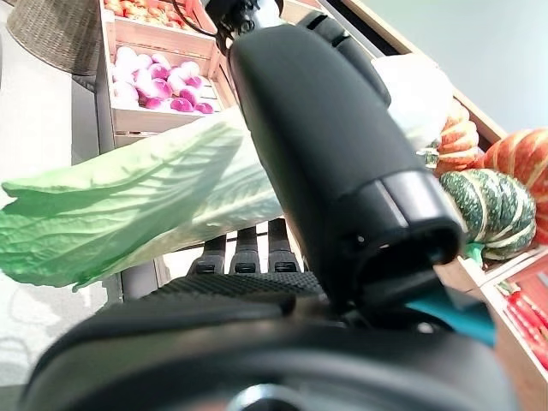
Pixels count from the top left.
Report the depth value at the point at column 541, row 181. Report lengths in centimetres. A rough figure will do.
44 centimeters
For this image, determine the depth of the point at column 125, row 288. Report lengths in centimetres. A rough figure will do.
77 centimeters
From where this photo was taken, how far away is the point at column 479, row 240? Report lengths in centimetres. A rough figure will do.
42 centimeters
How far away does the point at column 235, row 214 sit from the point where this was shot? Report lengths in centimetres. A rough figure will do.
14 centimeters
